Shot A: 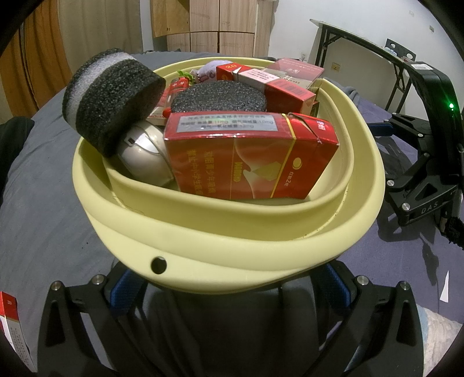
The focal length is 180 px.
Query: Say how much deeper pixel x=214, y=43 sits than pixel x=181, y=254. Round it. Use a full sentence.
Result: Depth-wise, pixel x=214, y=43 exceeds pixel x=181, y=254 by 1.2m.
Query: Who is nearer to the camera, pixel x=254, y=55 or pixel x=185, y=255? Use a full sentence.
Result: Between pixel x=254, y=55 and pixel x=185, y=255, the one more in the foreground is pixel x=185, y=255.
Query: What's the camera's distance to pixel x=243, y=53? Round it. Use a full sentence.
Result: Relative to the camera, pixel x=243, y=53 sits at a depth of 1.3m.
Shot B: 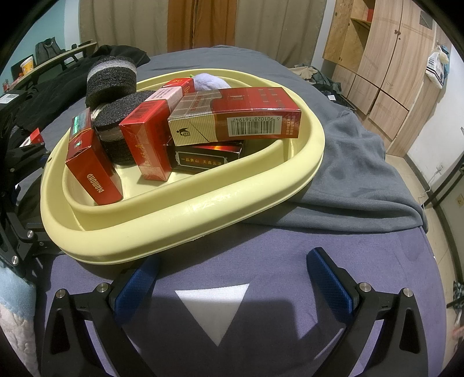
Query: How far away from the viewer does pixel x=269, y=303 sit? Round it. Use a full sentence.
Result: The distance from the camera to pixel x=269, y=303 is 0.1m.
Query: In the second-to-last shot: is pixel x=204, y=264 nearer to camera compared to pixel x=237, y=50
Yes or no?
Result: Yes
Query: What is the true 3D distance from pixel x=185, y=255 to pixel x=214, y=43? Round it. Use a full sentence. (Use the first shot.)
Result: The distance separating pixel x=185, y=255 and pixel x=214, y=43 is roughly 2.0m.
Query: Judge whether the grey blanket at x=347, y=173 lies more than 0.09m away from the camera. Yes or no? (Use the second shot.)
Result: Yes
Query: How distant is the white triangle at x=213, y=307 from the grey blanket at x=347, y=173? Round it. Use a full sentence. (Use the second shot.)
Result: The distance from the grey blanket at x=347, y=173 to the white triangle at x=213, y=307 is 0.2m.
